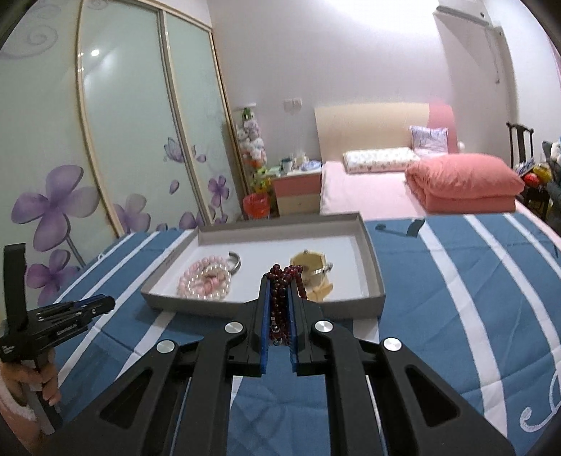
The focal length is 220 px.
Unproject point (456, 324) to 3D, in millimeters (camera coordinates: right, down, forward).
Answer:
(191, 104, 167)

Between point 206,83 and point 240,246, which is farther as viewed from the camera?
point 206,83

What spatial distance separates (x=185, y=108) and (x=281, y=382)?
1.817 meters

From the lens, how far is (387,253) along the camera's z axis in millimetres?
308

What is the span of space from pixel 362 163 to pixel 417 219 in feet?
4.569

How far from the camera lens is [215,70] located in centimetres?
181.8

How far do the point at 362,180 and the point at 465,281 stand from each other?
4.596 feet

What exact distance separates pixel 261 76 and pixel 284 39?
0.484 metres

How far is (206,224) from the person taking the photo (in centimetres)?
172.2

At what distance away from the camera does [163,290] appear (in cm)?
31.6

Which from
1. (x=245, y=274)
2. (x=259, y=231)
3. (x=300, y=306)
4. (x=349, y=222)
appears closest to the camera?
(x=300, y=306)

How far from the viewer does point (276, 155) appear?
2225 millimetres

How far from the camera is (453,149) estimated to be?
160.7cm

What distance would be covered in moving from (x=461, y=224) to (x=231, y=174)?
6.851 feet

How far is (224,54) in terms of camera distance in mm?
1787

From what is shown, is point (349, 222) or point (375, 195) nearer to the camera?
point (349, 222)

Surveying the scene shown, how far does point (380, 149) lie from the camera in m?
1.868

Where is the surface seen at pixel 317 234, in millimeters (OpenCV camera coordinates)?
(65, 11, 388)

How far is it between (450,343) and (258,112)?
233.2cm

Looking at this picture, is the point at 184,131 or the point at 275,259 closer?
the point at 275,259

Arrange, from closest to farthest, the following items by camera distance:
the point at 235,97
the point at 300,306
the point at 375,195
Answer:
the point at 300,306, the point at 375,195, the point at 235,97

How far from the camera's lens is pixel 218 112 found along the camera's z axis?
192.6cm

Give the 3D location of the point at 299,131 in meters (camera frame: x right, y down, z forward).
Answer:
(0.194, -0.958, 2.061)
